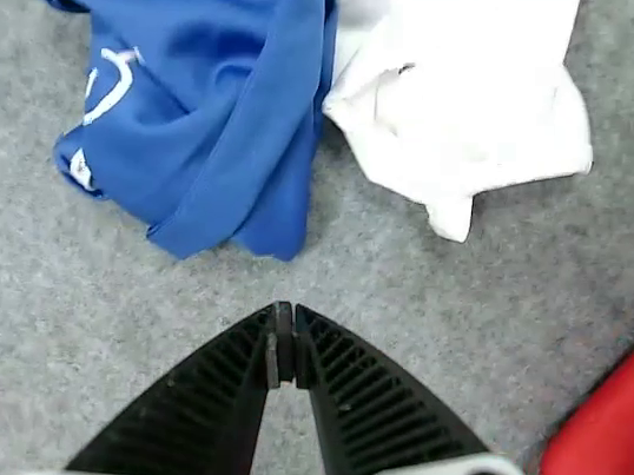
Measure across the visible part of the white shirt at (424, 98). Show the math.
True span ≈ 10.6 cm
Edges: (327, 98), (582, 98)
Apparent span = 582 − 327 = 255 px
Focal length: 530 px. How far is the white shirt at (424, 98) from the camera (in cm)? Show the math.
Depth = focal length × true span ÷ apparent span = 530 × 10.6 ÷ 255 = 22.0 cm
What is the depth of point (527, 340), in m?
0.260
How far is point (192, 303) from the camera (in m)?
0.256
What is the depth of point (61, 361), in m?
0.263
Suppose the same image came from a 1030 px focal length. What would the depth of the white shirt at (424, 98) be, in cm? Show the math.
Depth = focal length × true span ÷ apparent span = 1030 × 10.6 ÷ 255 = 42.8 cm
